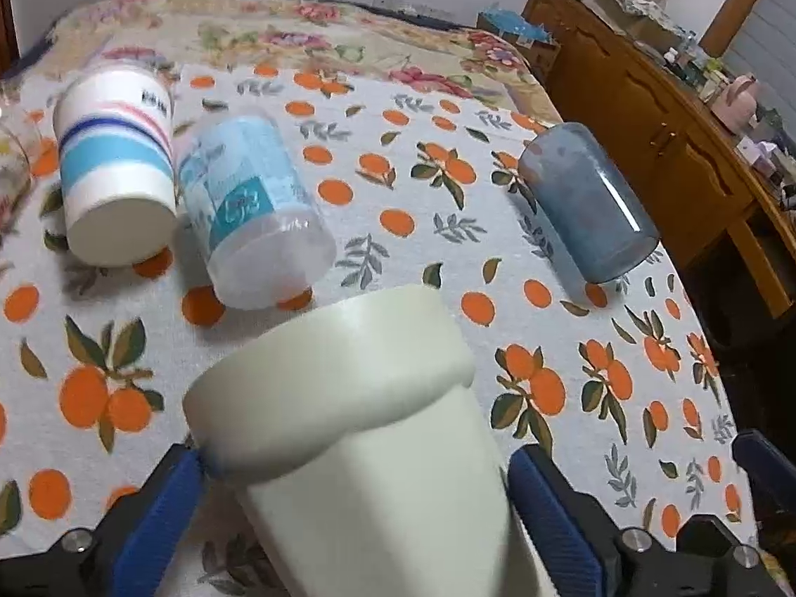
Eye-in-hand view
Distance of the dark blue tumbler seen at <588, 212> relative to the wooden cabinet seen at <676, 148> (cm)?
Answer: approx 131.8 cm
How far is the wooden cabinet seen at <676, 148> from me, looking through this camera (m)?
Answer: It's 1.030 m away.
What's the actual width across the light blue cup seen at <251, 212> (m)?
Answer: About 0.049 m across.
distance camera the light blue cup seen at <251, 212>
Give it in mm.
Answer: The depth is 153 mm.
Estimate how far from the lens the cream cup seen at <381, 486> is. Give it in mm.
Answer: That's 90 mm.
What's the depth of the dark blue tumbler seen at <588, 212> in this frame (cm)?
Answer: I'd estimate 23.3 cm.
